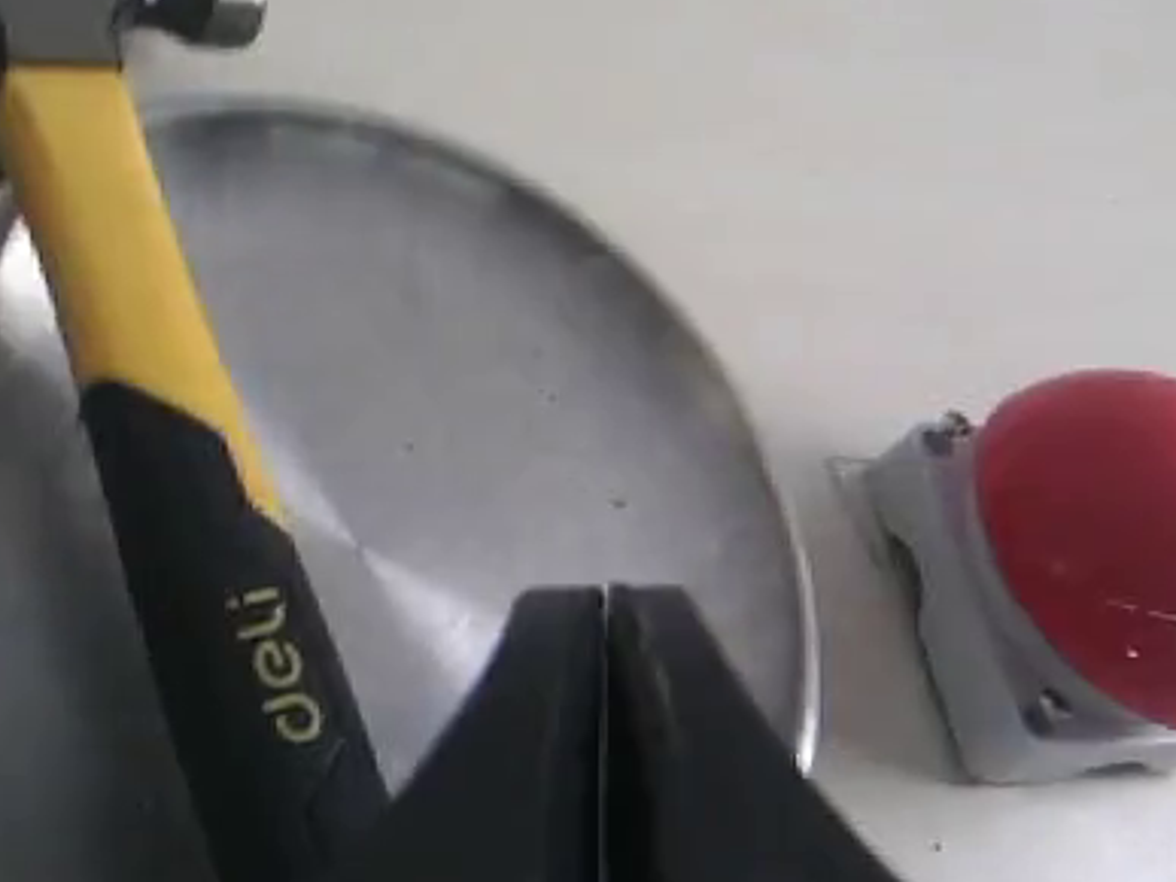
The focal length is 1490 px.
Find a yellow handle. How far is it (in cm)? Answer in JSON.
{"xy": [92, 199], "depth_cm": 27.0}
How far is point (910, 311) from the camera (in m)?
0.433
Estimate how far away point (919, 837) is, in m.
0.333
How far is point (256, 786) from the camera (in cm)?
22.7
